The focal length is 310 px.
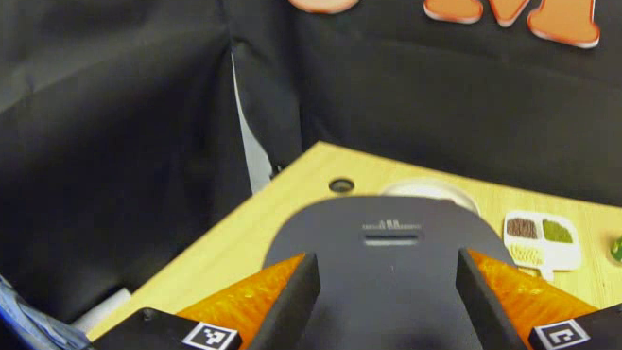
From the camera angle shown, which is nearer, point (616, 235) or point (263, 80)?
point (616, 235)

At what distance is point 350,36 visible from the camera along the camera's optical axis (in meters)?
0.646

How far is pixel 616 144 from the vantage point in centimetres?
37.0

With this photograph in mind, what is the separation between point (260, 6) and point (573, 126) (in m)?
0.926

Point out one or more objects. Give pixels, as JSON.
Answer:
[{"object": "black rice cooker", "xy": [390, 300]}]

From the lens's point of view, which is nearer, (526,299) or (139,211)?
(526,299)

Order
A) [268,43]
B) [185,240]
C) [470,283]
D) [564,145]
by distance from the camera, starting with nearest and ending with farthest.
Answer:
[470,283] < [564,145] < [268,43] < [185,240]

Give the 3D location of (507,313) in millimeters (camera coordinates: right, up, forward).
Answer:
(66, -61, 83)

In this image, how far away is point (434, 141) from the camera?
0.678 metres

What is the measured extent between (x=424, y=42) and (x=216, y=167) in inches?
33.96

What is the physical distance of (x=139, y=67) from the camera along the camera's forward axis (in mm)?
677

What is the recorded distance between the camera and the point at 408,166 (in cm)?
70.2

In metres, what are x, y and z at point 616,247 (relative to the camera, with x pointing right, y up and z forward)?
(0.546, -0.193, 0.333)

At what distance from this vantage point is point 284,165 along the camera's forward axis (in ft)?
3.998

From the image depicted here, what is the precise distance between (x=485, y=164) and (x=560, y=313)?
0.640 metres

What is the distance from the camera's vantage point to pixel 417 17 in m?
0.513

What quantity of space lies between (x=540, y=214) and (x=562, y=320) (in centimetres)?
57.4

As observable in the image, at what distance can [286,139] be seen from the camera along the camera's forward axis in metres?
1.128
